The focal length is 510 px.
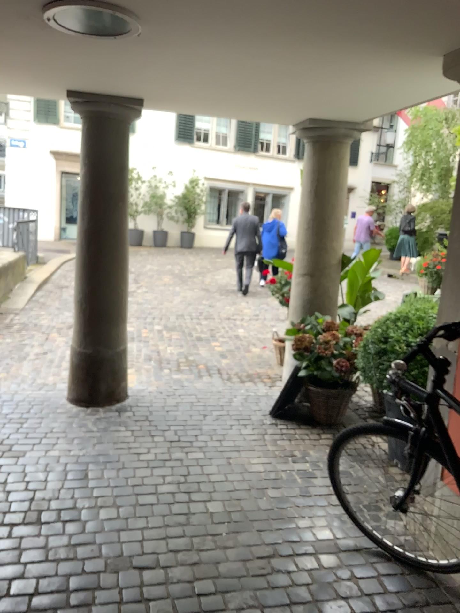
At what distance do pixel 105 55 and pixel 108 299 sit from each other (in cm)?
172

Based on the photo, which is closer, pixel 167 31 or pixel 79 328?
pixel 167 31

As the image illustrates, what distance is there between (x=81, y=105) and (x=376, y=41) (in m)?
2.15

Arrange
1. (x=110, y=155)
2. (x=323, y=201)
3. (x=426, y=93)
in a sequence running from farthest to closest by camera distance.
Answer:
(x=323, y=201), (x=110, y=155), (x=426, y=93)

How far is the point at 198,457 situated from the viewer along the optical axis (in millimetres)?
3020

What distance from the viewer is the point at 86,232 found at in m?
3.62

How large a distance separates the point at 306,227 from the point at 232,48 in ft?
6.22

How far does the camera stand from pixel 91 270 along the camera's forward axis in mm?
3664

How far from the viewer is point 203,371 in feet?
15.3

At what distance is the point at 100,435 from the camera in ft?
10.6

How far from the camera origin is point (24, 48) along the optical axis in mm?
2494

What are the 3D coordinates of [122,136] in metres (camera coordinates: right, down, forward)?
(-0.75, -1.15, 3.61)

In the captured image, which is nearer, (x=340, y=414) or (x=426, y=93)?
(x=426, y=93)

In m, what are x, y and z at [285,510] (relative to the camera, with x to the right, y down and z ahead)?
(0.28, 1.04, 2.54)

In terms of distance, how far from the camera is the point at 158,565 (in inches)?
81.4

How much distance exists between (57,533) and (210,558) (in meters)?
0.68

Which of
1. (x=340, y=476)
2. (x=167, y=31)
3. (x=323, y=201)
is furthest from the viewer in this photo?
(x=323, y=201)

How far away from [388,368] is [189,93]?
2089mm

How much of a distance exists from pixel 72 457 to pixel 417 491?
1.85 m

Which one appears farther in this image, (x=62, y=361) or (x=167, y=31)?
(x=62, y=361)

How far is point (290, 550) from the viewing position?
2.23m

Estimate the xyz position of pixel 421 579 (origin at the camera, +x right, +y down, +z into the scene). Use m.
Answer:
(0.79, 1.15, 2.11)

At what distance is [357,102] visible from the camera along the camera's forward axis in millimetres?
3137
